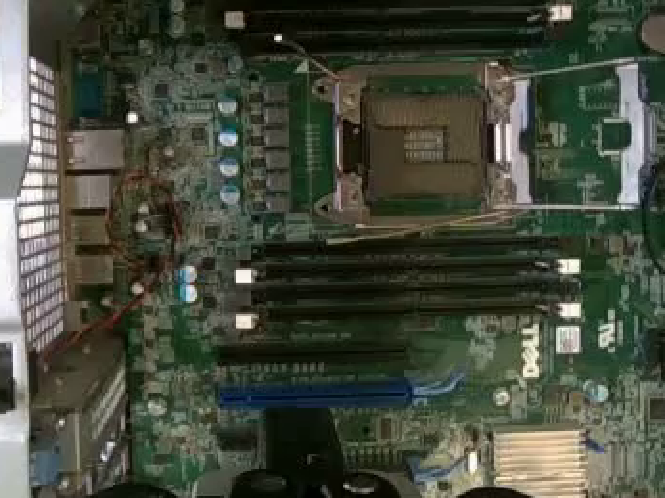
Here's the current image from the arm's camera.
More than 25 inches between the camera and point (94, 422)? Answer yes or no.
no

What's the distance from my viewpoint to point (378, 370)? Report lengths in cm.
That's 37.4 centimeters.

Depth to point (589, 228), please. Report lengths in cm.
I'd say 38.2 centimeters.

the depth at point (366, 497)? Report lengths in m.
Around 0.111 meters.

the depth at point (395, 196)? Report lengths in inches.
Estimated at 14.4 inches.

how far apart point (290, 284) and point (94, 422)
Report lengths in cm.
Approximately 12.1 centimeters.

